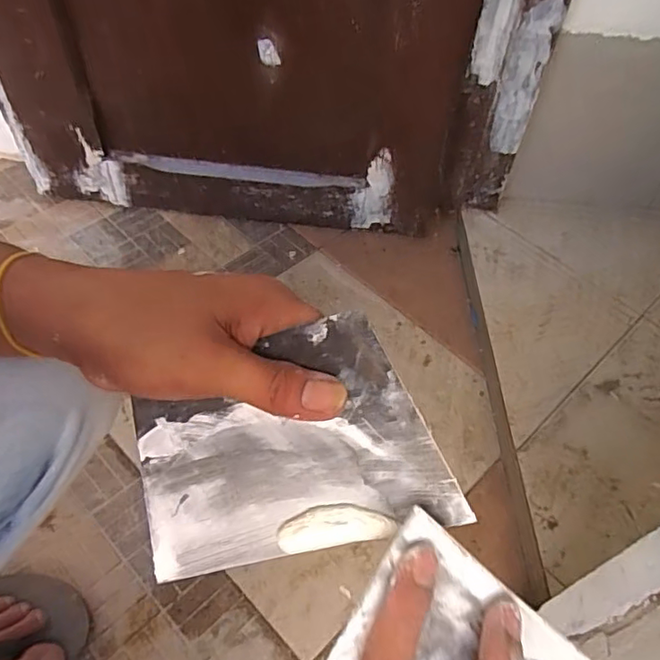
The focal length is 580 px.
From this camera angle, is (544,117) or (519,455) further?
(544,117)

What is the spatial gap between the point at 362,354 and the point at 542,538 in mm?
459

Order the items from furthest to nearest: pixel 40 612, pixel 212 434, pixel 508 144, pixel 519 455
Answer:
pixel 508 144
pixel 519 455
pixel 40 612
pixel 212 434

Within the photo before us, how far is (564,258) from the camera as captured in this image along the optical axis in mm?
857

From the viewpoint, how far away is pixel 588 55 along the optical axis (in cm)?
74.1

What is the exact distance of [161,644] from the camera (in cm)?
54.2

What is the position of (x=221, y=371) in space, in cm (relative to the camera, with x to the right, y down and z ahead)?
(-4.3, 1.6, 22.6)

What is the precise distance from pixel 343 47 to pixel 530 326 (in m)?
0.422

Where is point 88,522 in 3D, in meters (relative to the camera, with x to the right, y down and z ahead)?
(-0.257, 0.205, 0.611)

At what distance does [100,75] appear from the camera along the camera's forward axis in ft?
2.476

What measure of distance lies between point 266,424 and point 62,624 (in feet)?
1.372

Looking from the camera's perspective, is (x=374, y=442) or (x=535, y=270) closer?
(x=374, y=442)

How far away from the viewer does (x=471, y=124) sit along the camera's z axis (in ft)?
2.605

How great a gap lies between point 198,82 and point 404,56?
0.267 meters

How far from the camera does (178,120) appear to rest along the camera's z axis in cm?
79.7

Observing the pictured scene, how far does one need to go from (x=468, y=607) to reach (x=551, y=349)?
576mm

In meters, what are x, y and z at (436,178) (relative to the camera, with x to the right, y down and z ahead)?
(0.150, -0.213, 0.813)

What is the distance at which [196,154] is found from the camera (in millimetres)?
835

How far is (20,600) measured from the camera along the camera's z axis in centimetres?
54.2

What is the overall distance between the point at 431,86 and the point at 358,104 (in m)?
0.097

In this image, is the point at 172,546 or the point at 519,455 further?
the point at 519,455

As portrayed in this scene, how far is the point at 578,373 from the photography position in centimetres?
72.0

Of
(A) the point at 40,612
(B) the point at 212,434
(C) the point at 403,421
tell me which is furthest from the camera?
(A) the point at 40,612
